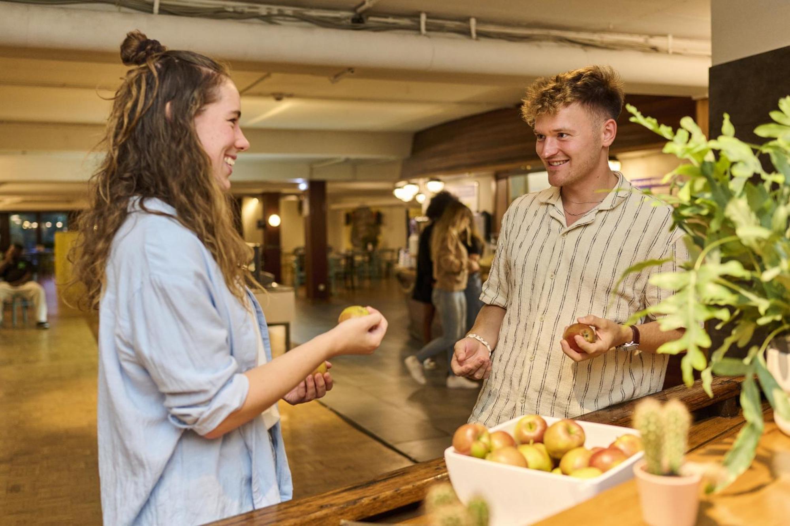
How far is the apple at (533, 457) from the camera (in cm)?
129.1
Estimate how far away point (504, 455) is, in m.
1.232
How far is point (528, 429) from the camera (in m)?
1.384
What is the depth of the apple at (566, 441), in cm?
133.7
